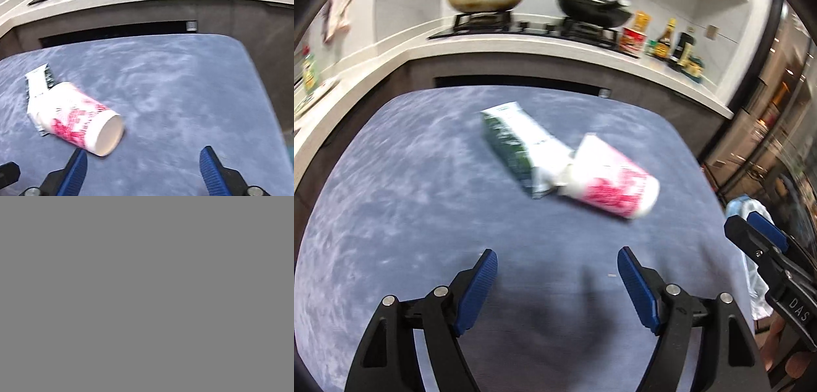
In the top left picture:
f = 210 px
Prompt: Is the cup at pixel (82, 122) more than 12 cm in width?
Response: No

